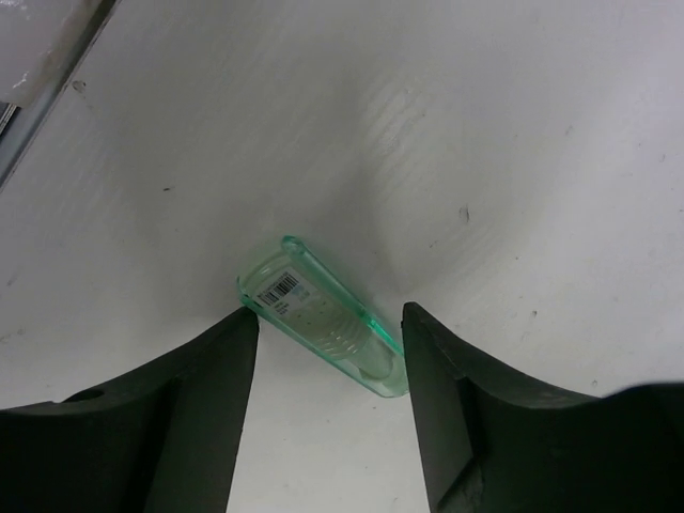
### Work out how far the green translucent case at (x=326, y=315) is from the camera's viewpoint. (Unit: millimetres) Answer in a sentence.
In camera coordinates, the green translucent case at (x=326, y=315) has a depth of 150 mm.

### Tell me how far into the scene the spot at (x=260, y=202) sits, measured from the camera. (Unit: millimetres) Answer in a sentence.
The spot at (x=260, y=202) is at a depth of 135 mm.

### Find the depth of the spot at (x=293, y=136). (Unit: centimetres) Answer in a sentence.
The range from the camera to the spot at (x=293, y=136) is 12.6 cm.

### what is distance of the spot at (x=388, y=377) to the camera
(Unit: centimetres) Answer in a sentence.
The spot at (x=388, y=377) lies at roughly 17.2 cm from the camera.

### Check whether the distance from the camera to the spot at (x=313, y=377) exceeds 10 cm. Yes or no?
yes

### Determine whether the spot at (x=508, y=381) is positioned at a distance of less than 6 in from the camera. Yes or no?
yes

